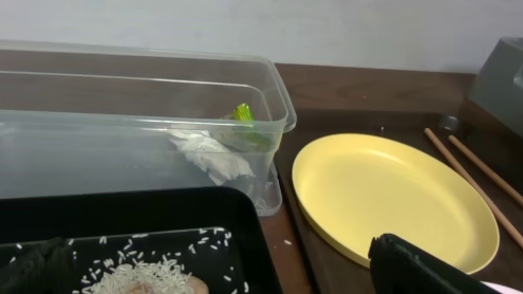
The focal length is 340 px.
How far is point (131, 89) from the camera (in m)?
0.369
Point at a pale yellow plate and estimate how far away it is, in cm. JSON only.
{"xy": [376, 189], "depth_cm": 35.0}
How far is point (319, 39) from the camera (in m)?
0.588
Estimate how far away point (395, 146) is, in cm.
38.9
